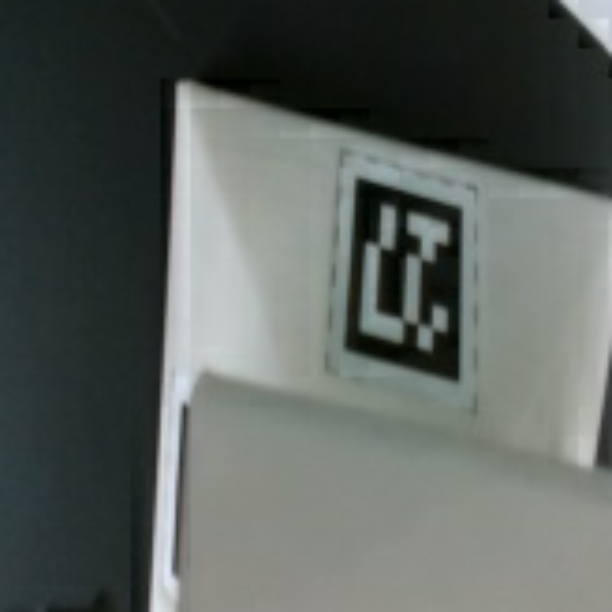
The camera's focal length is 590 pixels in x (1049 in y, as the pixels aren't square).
I'm trying to figure out if the spot at pixel (222, 389) or the spot at pixel (9, 457) is closer to the camera. Which?

The spot at pixel (222, 389).

What's the distance to the spot at pixel (610, 72) from the camera position?

116 mm.

Report the depth value at the spot at pixel (542, 520).

61 mm.

i need the depth for the spot at pixel (281, 20)

117 mm.

